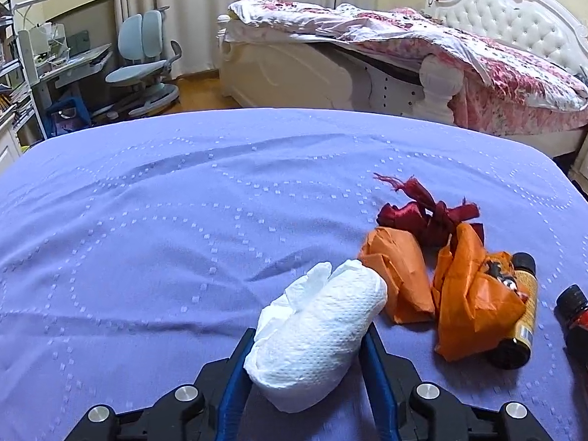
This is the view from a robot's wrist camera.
After rotating the image 180 degrees, is the yellow-labelled dark bottle @ [513, 352] on the left or right of the white tissue wad @ [308, 334]?
A. right
B. left
Answer: B.
If this scene were split into depth-ordered layers for compositing, would the layer for the orange wrapper @ [391, 251] sit above the layer for the white tissue wad @ [308, 334]?
A. yes
B. no
Answer: B.
If this photo were printed and then turned round through a full circle, which side would the yellow-labelled dark bottle @ [513, 352] be on, right or left?
A. right
B. left
Answer: A.
